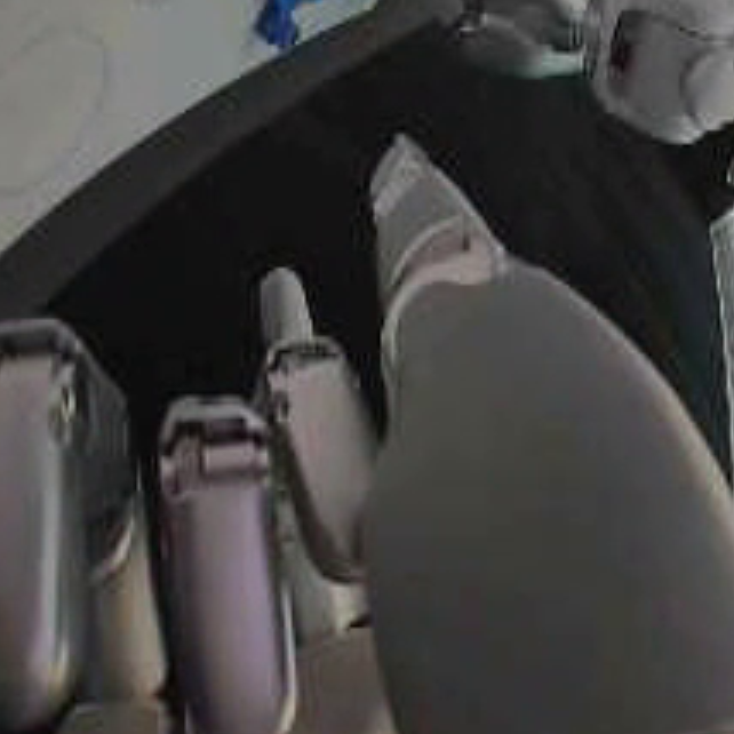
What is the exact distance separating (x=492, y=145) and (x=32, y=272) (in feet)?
4.04

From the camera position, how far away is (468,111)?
3.983 feet

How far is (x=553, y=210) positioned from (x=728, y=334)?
3.887ft

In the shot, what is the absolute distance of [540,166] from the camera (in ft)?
4.33

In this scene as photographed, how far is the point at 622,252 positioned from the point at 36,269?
64.36 inches

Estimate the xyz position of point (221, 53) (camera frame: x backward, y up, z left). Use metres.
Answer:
(-0.232, 0.140, 0.085)

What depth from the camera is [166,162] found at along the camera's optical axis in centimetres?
28.4

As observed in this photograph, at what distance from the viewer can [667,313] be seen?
1472 millimetres

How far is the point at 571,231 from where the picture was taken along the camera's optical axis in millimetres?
1297

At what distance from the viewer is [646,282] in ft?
4.79

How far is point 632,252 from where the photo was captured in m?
1.47

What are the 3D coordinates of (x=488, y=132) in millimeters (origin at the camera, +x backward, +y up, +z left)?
(-1232, 545, -344)

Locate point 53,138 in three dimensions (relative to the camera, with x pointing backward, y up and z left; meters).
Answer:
(-0.161, 0.074, 0.133)

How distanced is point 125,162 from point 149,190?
4.3 cm

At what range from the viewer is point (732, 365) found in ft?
5.24

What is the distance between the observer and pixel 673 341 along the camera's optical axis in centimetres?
144.9
